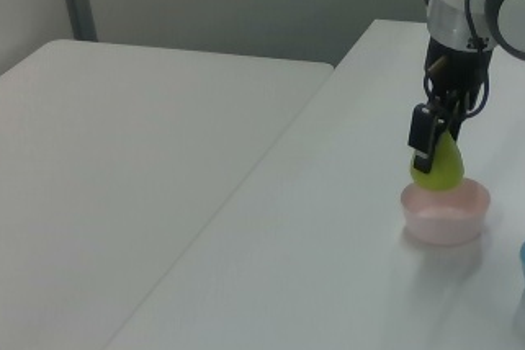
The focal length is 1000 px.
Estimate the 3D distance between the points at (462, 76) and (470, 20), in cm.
7.4
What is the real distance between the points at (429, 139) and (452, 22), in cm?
14.4
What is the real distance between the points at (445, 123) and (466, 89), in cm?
5.3
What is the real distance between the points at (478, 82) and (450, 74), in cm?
3.8
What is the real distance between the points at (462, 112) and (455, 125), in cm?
3.0
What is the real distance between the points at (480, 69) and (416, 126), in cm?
9.7
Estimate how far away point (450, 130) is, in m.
1.270
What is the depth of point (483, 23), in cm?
108.5
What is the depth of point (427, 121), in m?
1.155
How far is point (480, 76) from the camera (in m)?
1.147
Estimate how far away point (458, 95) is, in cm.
119.5
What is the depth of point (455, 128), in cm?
126.5
